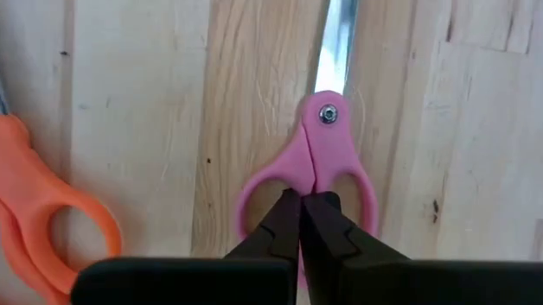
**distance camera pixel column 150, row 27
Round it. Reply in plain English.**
In camera coordinates, pixel column 150, row 27 has a depth of 9 centimeters.

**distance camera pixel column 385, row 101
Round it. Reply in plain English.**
In camera coordinates, pixel column 385, row 101 has a depth of 10 centimeters.

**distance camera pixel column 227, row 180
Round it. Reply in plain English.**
In camera coordinates, pixel column 227, row 180 has a depth of 10 centimeters.

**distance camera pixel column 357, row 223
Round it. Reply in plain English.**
In camera coordinates, pixel column 357, row 223 has a depth of 11 centimeters.

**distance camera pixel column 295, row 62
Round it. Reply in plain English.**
In camera coordinates, pixel column 295, row 62 has a depth of 9 centimeters.

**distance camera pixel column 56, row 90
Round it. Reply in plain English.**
In camera coordinates, pixel column 56, row 90 has a depth of 9 centimeters.

